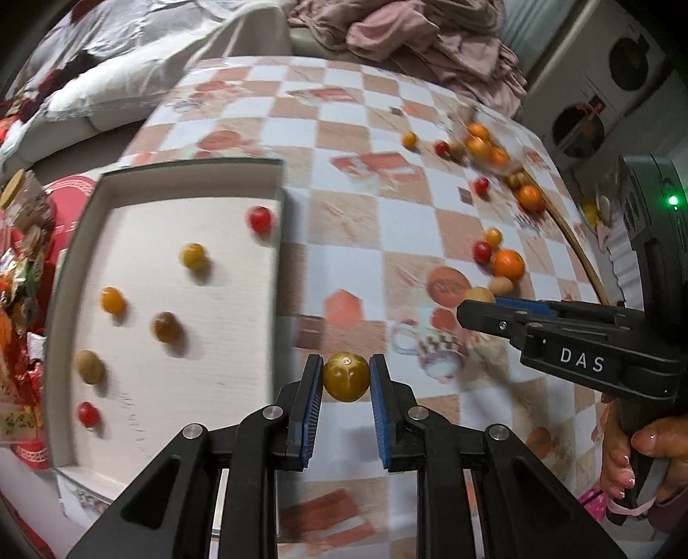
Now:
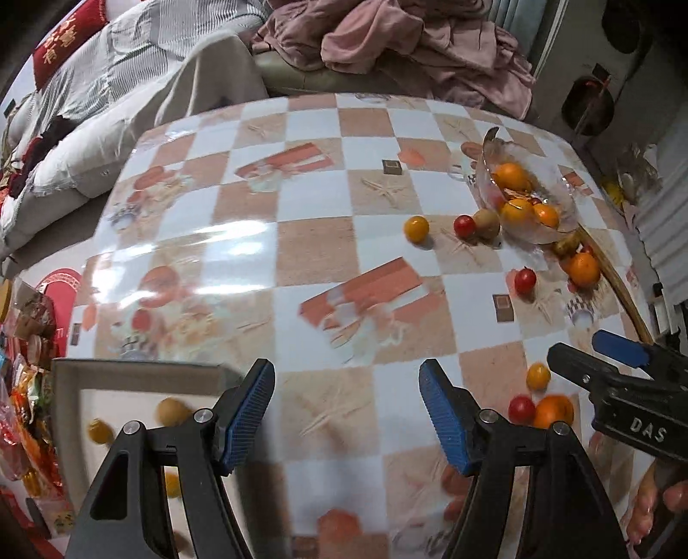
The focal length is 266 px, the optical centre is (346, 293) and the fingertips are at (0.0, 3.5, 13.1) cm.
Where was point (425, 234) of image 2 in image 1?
[414, 144]
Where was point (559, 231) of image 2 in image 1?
[511, 169]
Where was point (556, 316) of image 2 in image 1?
[506, 217]
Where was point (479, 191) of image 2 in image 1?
[454, 135]
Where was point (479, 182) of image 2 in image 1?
[455, 131]
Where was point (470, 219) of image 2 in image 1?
[446, 143]
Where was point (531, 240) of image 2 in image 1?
[489, 169]
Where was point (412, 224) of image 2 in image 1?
[407, 135]
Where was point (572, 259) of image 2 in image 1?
[521, 190]
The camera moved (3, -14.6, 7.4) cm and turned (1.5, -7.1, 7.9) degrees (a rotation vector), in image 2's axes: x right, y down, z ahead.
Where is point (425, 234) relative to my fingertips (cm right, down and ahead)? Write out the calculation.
Match in image 1: (414, 144)
Lens distortion: too large to triangulate
Depth by eye ≈ 20.8 cm
Right of the camera ≈ 6.4 cm
Down from the camera ≈ -4.9 cm
From the fingertips = (right, down, depth) - fingertips = (6.4, -4.9, 20.8) - (0.0, 3.5, 13.1) = (6.4, -8.4, 7.7) cm
Between the fingers? no
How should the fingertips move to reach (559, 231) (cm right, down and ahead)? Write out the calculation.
Match in image 1: (511, 169)
Lens distortion: too large to triangulate
Depth by eye ≈ 17.7 cm
Right of the camera ≈ 19.1 cm
Down from the camera ≈ -5.6 cm
From the fingertips = (right, down, depth) - fingertips = (19.1, -5.6, 17.7) - (0.0, 3.5, 13.1) = (19.1, -9.1, 4.6) cm
Between the fingers? no
